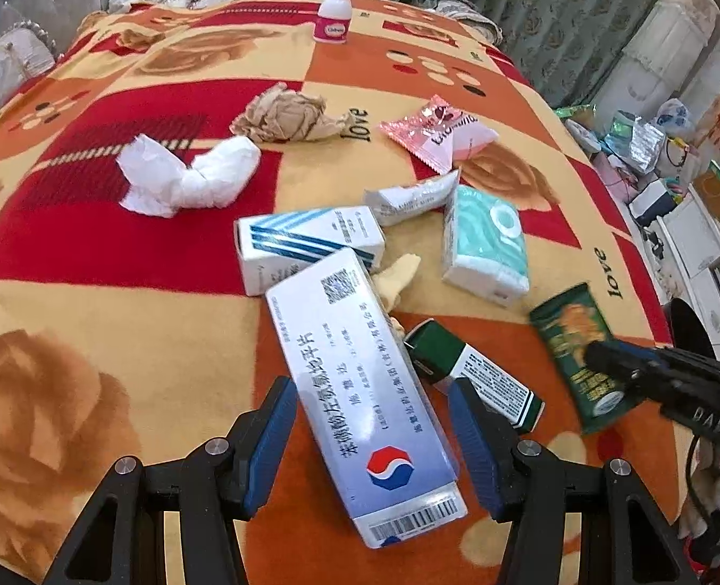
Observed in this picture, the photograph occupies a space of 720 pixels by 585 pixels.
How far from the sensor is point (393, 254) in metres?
0.194

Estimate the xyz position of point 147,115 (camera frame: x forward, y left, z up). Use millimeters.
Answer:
(222, 197, 165)

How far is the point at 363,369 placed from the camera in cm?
12.5

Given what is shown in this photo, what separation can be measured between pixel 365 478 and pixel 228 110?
0.948ft

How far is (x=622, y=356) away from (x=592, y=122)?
86.35 inches

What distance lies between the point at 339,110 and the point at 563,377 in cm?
27.9

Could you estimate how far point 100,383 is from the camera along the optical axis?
119 millimetres

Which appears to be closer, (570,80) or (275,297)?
(275,297)

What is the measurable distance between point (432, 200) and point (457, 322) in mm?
79

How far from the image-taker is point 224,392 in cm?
13.5

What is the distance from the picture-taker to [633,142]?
1303mm

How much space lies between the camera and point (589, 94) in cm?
161.0

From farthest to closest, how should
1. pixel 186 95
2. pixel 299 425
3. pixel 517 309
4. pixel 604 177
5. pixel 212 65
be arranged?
pixel 604 177
pixel 212 65
pixel 186 95
pixel 517 309
pixel 299 425

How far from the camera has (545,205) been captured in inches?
10.41

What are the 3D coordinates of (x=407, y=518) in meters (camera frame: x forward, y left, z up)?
(0.104, -0.018, -0.087)

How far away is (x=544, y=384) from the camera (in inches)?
6.71

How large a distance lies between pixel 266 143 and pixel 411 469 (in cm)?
23.1

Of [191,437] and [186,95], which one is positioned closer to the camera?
[191,437]

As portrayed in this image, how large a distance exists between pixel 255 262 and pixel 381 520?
0.399 ft

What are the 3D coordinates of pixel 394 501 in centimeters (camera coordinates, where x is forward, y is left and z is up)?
(10.7, -1.3, -8.0)

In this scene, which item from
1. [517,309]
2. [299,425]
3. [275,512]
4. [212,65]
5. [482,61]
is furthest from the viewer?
[482,61]

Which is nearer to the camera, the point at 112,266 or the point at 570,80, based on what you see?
the point at 112,266

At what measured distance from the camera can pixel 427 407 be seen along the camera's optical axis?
0.121m
